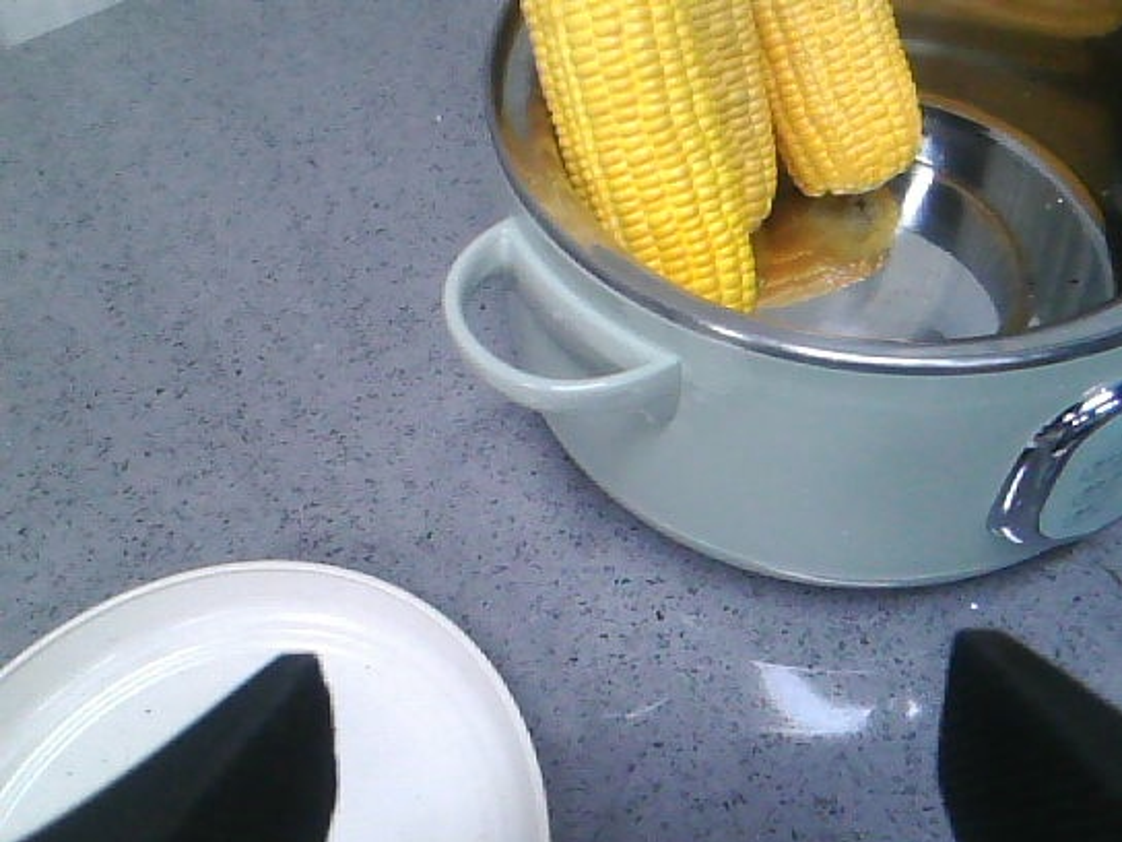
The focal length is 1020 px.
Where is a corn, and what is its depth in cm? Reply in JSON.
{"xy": [846, 108], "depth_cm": 34.9}
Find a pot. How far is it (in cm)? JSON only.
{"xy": [945, 417], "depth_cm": 25.5}
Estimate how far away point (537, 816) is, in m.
0.290
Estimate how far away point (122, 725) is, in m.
0.323
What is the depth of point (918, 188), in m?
0.403
